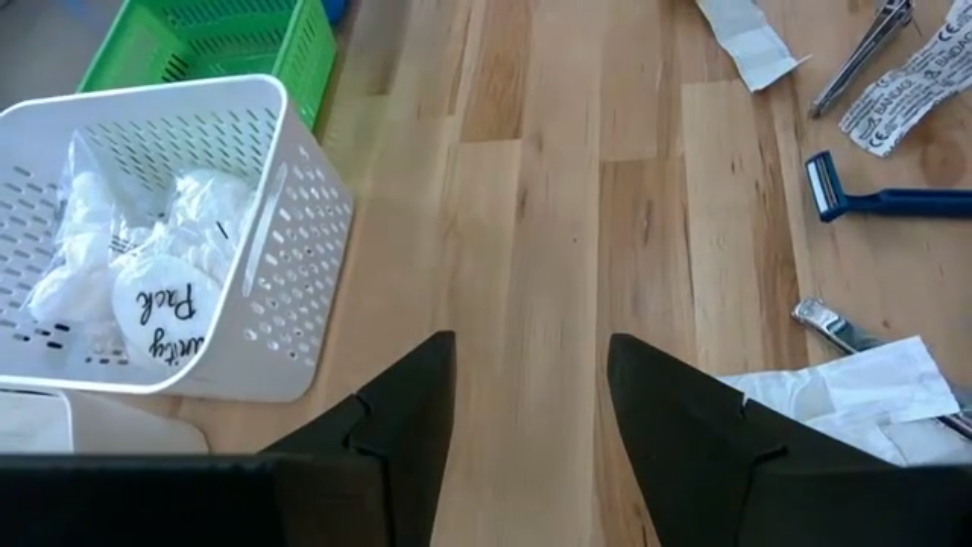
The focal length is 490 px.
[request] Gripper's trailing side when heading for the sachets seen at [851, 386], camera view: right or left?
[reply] left
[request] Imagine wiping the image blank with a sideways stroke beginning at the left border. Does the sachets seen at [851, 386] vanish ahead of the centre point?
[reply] no
